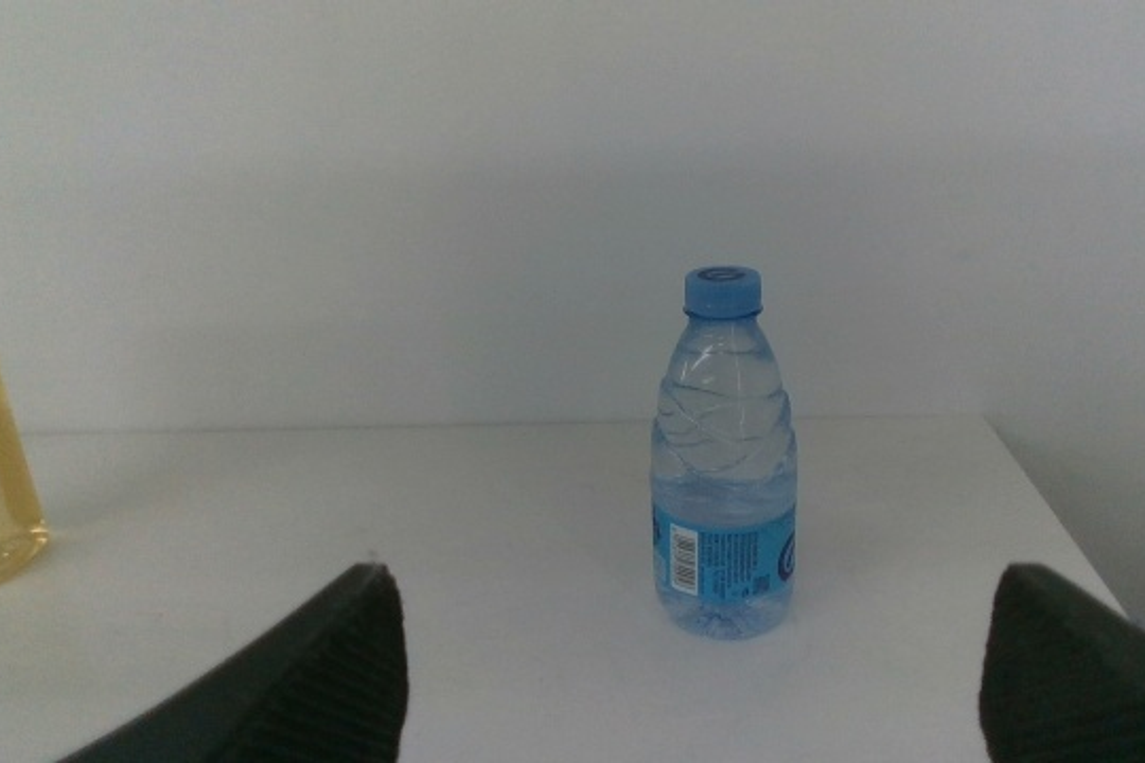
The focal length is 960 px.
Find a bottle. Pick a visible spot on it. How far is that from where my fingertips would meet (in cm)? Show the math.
Where the fingertips would meet: at (690, 644), depth ~ 11.9 cm
Bottle: at (721, 458), depth ~ 39.5 cm
Forward = object depth - fingertip depth = 39.5 - 11.9 = 27.6 cm
Right of the fingertips ~ 3.0 cm
Down from the fingertips ~ -0.2 cm
Distance = sqrt(forward**2 + right**2 + down**2) = sqrt(27.6**2 + 3.0**2 + (-0.2)**2) = 27.8 cm
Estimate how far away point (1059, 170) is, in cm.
57.0
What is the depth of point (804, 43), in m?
0.546
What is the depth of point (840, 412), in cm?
63.7
